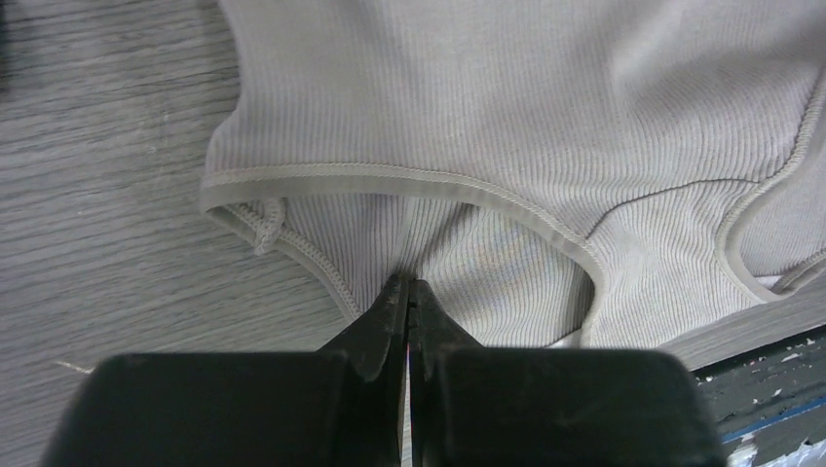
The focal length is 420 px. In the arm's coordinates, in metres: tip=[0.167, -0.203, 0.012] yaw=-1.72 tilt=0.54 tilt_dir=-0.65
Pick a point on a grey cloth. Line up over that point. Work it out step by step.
Grey cloth: at (606, 126)
Spot straight below the gripper: (405, 286)
Offset right in the image ≈ 0.068 m
Offset up in the image ≈ 0.053 m
Image right, in the arm's axes = (cos(yaw), sin(yaw)) = (cos(-1.72), sin(-1.72)) = (-0.149, -0.989)
Image up, in the arm's axes = (-sin(yaw), cos(yaw)) = (0.989, -0.149)
Move = offset right * image right + offset up * image up = 0.068 * (-0.149, -0.989) + 0.053 * (0.989, -0.149) = (0.042, -0.075) m
Goal = tip + move = (0.167, -0.203) + (0.042, -0.075) = (0.209, -0.278) m
Length of the move = sqrt(0.042^2 + (-0.075)^2) = 0.086 m
Already lined up (within 0.02 m)? 0.086 >= 0.02, so no
